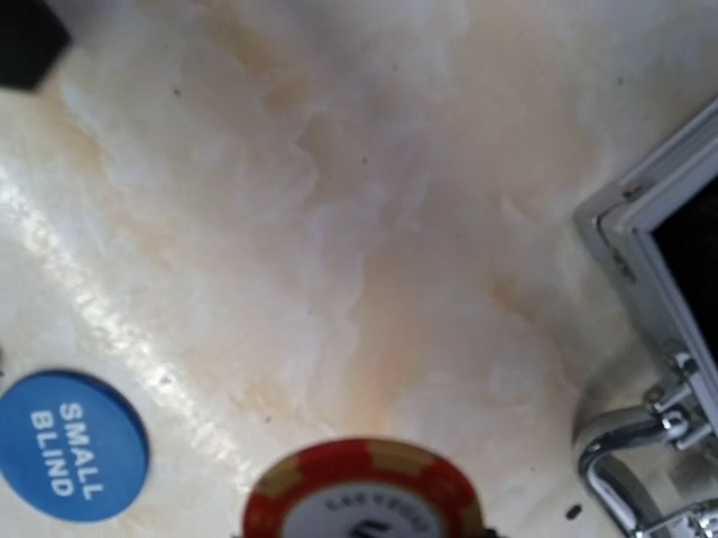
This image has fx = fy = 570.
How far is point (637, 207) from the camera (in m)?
0.12
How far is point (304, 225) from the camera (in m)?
0.15
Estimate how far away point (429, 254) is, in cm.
15.0
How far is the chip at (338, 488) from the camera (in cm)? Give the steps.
Physical size: about 3.3 cm
Opposite edges: (254, 488), (473, 488)
Size in the image = 473 - 254 = 219 px
Depth = focal length * physical size / size in the image = 570 * 3.3 / 219 = 8.6 cm
